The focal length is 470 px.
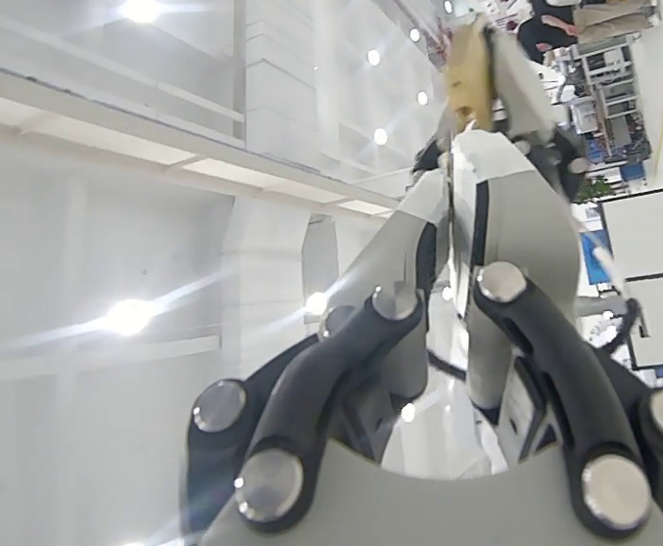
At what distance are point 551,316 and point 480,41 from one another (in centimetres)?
13.4

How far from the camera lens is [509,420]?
0.09m

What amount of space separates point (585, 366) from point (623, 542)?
0.078 feet

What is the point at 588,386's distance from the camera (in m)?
0.07

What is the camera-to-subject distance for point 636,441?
0.07 metres

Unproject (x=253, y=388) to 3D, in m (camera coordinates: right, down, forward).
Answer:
(-0.013, 0.019, 0.087)

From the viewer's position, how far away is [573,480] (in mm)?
63

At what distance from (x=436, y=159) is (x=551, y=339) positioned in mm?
165

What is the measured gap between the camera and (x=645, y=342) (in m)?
1.68

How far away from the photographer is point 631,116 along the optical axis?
431.7 cm

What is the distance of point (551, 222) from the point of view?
0.09 metres

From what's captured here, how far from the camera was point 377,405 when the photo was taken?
94 millimetres

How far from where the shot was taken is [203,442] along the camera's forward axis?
0.08 metres

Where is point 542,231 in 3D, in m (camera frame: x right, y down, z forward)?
(0.044, -0.008, 0.094)

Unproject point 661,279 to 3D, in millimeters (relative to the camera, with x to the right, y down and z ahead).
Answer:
(1236, 50, 1609)

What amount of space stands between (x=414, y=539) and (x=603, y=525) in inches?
0.90
